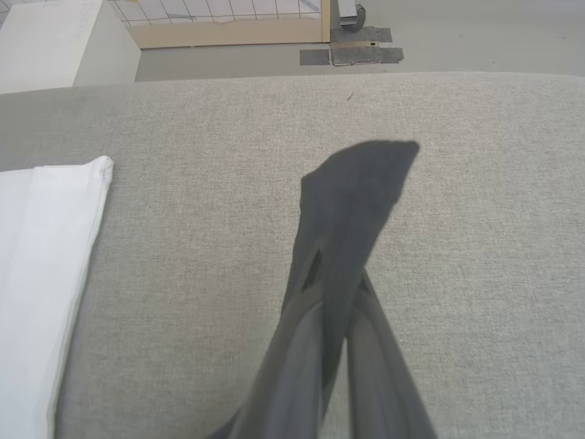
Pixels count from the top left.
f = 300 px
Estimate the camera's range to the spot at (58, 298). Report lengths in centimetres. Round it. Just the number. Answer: 20
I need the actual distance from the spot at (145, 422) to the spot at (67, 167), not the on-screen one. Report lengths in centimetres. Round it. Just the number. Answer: 18
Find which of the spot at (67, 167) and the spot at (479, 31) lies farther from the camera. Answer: spot at (479, 31)
